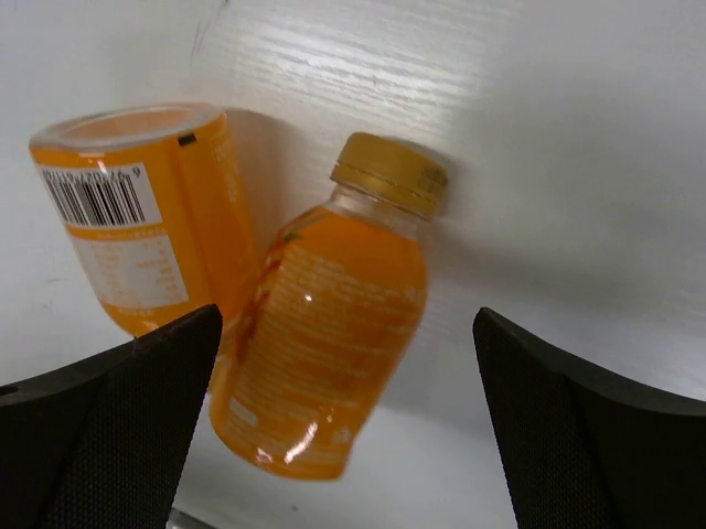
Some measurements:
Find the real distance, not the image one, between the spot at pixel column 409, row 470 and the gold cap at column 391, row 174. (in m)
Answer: approx. 0.156 m
